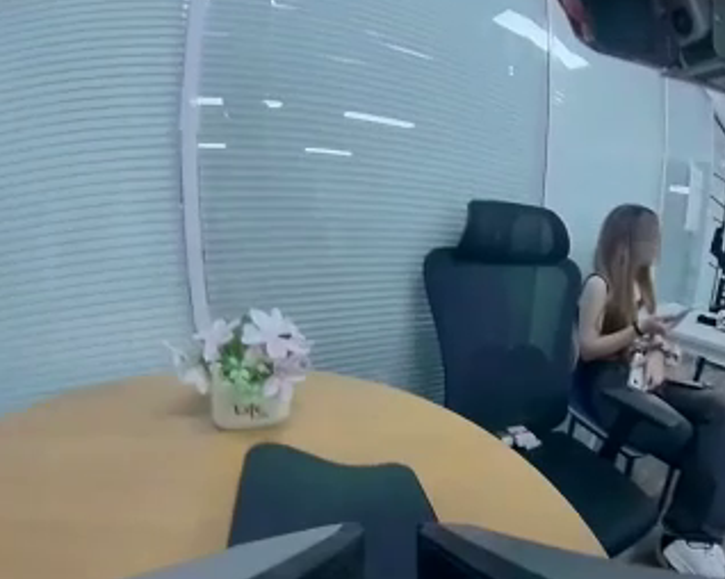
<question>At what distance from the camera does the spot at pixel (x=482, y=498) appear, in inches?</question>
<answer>The camera is 13.1in from the spot at pixel (x=482, y=498).</answer>
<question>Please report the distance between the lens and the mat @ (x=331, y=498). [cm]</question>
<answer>Roughly 32.2cm.</answer>
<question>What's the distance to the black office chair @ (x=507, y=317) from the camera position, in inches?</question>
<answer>I'd say 37.4in.</answer>
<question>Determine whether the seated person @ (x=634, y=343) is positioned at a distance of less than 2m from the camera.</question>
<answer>yes</answer>
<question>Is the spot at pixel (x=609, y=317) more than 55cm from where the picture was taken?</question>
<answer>yes</answer>
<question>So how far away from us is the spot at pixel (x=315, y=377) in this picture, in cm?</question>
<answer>I'd say 70.3cm.</answer>
